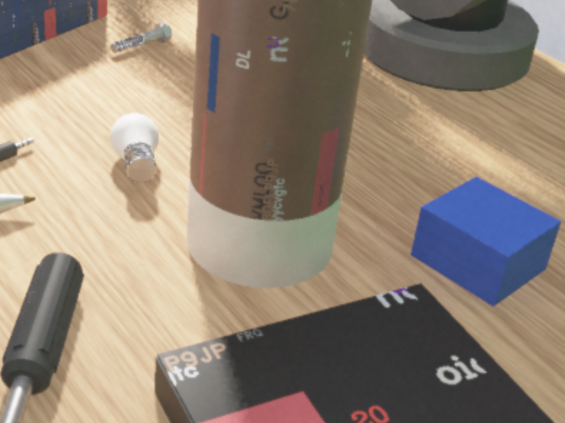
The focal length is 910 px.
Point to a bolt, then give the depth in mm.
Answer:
(153, 35), 648 mm

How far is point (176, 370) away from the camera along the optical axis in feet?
1.177

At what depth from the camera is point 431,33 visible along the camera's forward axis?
62.9 cm

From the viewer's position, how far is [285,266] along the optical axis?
43.4cm

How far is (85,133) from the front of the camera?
54.2cm

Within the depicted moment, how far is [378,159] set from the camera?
0.550 m

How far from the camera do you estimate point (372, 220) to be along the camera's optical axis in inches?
19.52

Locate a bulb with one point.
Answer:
(136, 145)

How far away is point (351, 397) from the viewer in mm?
356

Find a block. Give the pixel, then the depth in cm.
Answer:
[484,239], 43.6 cm

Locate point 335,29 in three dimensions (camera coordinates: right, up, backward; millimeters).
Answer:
(22, 75, -370)

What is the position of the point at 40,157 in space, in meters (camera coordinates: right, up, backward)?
(-0.139, 0.031, -0.515)

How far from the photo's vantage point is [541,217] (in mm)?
457
